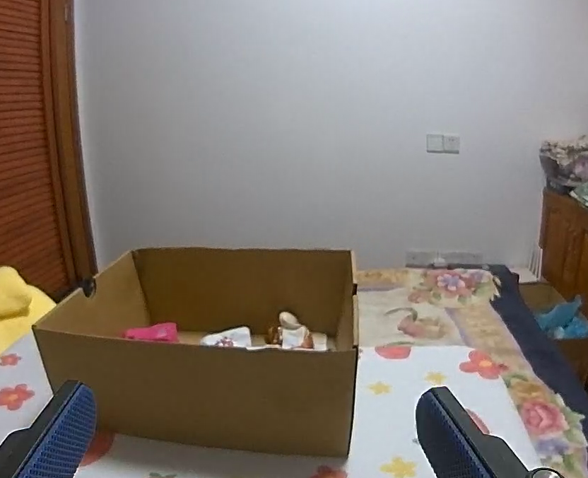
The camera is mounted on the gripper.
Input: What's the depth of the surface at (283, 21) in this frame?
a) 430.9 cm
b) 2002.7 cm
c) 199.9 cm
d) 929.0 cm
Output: c
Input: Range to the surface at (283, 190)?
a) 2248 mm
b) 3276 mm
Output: a
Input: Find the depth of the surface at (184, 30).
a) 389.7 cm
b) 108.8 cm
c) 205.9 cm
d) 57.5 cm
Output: c
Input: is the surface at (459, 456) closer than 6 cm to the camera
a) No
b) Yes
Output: a
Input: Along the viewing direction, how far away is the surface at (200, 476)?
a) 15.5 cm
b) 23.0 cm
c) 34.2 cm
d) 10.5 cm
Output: c
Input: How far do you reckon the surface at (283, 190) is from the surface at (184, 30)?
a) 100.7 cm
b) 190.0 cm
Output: a
